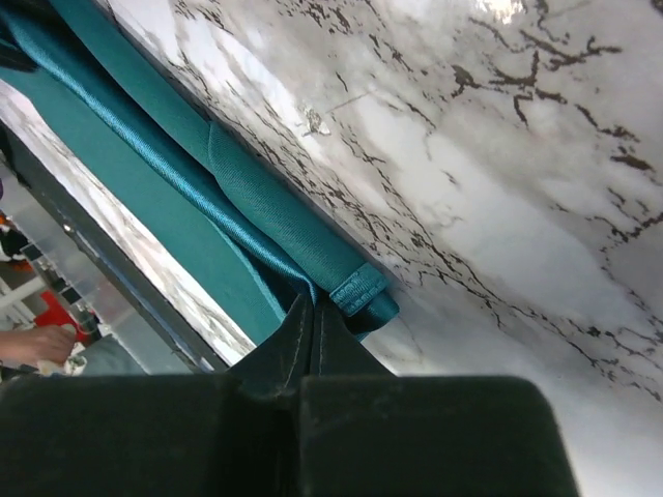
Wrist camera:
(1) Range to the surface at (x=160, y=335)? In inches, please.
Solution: 18.3 in
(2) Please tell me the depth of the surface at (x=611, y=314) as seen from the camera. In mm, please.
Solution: 83 mm
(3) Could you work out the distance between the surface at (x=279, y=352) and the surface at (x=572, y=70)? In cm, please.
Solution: 7.7 cm
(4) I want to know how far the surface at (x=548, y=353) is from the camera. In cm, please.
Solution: 10.1 cm
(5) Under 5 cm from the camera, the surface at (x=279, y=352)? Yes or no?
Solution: No
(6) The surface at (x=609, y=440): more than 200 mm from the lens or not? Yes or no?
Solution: No
